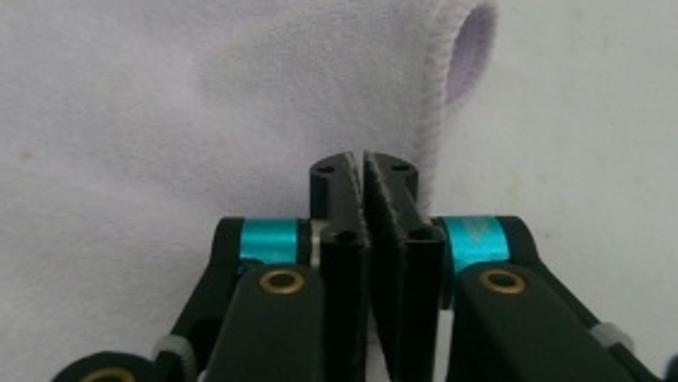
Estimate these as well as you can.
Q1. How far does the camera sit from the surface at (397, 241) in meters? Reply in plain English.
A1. Maybe 0.078 m.

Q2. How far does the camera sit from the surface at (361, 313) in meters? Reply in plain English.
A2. Maybe 0.080 m.

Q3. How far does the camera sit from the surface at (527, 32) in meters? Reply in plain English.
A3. Maybe 0.154 m.

